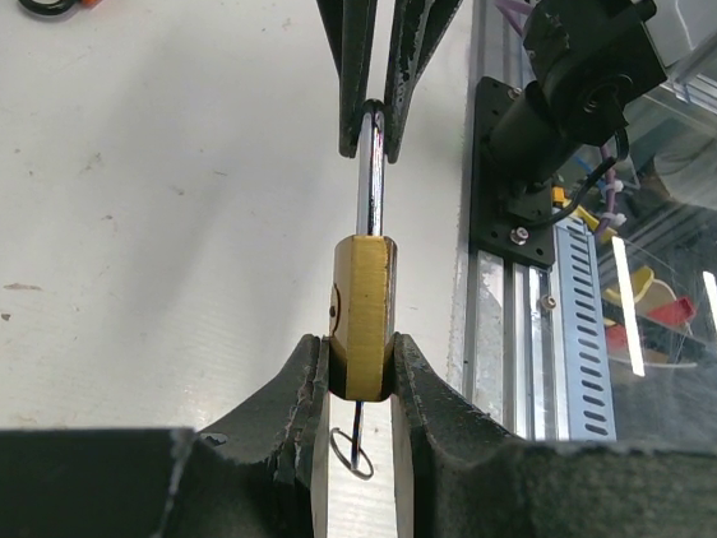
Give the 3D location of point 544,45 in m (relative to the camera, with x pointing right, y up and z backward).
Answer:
(0.122, 0.147, -0.329)

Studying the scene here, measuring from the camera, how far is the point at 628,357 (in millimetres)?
364

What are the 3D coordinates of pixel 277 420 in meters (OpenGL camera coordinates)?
(-0.014, -0.025, -0.083)

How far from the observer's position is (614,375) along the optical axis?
0.35 m

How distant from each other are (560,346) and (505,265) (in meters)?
0.07

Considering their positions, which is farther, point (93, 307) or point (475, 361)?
point (475, 361)

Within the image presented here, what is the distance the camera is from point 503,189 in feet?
1.29

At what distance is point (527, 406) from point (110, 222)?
10.68 inches

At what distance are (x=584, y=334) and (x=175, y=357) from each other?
0.916 ft

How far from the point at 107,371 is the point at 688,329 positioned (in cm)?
42.5

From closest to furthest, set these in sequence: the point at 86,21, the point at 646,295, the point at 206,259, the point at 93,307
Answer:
the point at 93,307 → the point at 206,259 → the point at 86,21 → the point at 646,295

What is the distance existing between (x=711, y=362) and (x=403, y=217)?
278 millimetres

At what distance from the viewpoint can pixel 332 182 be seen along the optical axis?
346mm

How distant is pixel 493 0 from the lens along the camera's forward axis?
0.57m

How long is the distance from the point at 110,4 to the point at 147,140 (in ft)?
0.41

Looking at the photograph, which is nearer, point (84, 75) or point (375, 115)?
point (375, 115)

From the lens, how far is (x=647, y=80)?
0.31m

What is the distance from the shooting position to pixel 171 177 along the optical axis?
0.30 meters

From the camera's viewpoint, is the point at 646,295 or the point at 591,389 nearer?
the point at 591,389

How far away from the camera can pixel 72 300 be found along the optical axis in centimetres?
24.9

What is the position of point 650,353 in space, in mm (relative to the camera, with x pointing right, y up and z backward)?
(222, -65, -374)

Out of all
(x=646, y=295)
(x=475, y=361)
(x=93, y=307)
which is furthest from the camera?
(x=646, y=295)

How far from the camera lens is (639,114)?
23.55 inches
